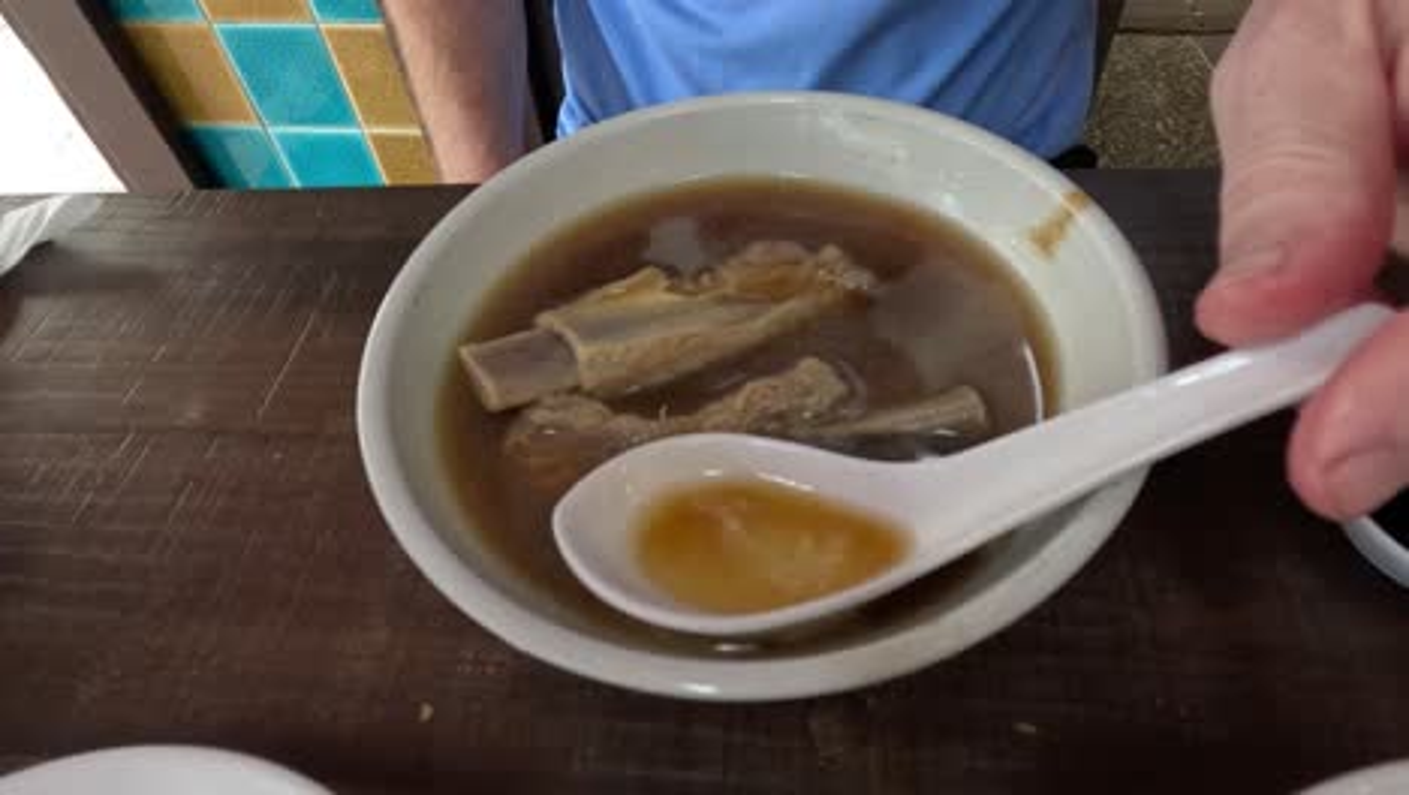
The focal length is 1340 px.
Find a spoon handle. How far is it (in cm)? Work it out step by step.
Location: (1133, 432)
Edge pixels: (934, 516), (1392, 311)
Span in pixels = sqrt((1392 - 934)^2 + (516 - 311)^2) = 502 px
Physical span: about 7.3 cm
Depth = focal length * physical span / span in pixels = 1340 * 7.3 / 502 = 19.5 cm
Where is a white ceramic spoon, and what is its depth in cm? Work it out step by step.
Location: (940, 486)
Edge pixels: (573, 564), (1386, 317)
Span in pixels = sqrt((1386 - 573)^2 + (564 - 317)^2) = 850 px
Physical span: about 12.6 cm
Depth = focal length * physical span / span in pixels = 1340 * 12.6 / 850 = 19.9 cm
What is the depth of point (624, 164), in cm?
25.4
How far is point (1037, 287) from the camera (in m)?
0.236
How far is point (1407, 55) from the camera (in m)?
0.213
